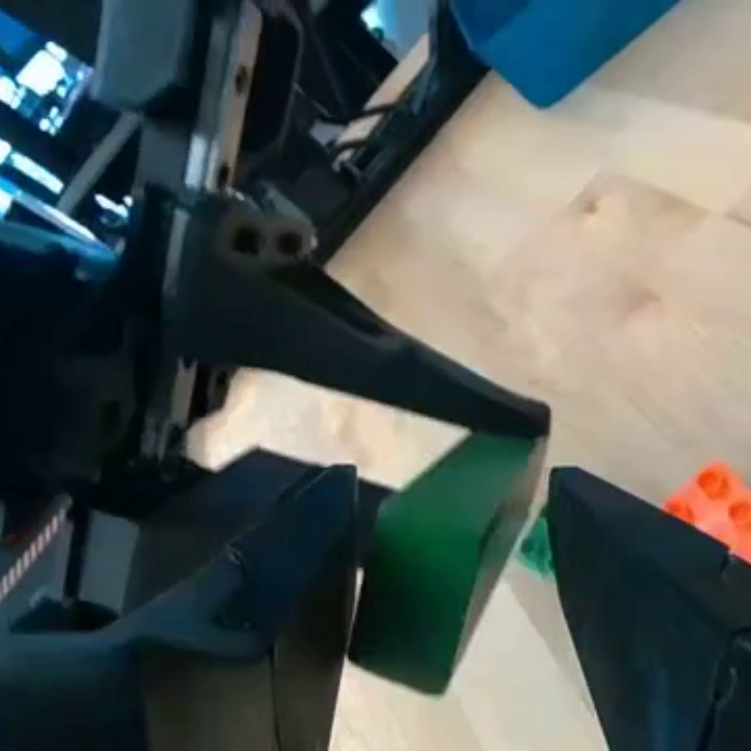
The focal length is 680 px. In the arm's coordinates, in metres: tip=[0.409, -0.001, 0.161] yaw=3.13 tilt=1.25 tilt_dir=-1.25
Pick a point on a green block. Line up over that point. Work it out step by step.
Green block: at (451, 522)
Going straight down, the gripper lands at: (462, 500)
Error right in the image ≈ 0.009 m
Error up in the image ≈ -0.014 m
Image right, in the arm's axes = (cos(yaw), sin(yaw)) = (cos(3.13), sin(3.13)) = (-1.000, 0.012)
Image up, in the arm's axes = (-sin(yaw), cos(yaw)) = (-0.012, -1.000)
Move = error right * image right + error up * image up = 0.009 * (-1.000, 0.012) + (-0.014) * (-0.012, -1.000) = (-0.009, 0.014) m
Goal = tip + move = (0.409, -0.001) + (-0.009, 0.014) = (0.400, 0.013) m
Distance to move = sqrt((-0.009)^2 + 0.014^2) = 0.017 m
Lined up already (within 0.02 m)? 0.017 < 0.02, so yes
